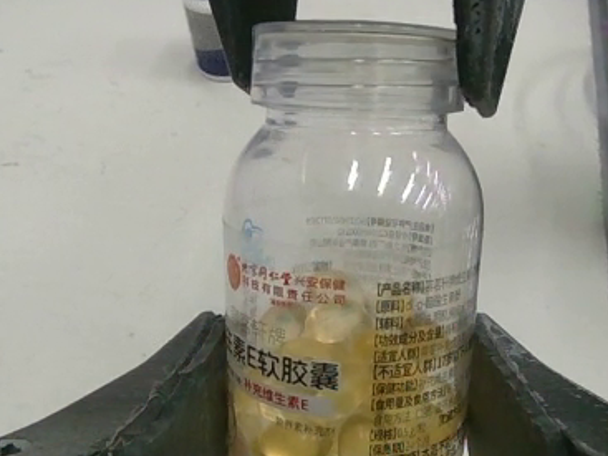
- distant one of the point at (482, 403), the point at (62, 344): the point at (62, 344)
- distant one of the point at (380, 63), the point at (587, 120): the point at (587, 120)
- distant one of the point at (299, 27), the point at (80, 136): the point at (80, 136)
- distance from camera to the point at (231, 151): 47 cm
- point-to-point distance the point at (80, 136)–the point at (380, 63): 43 cm
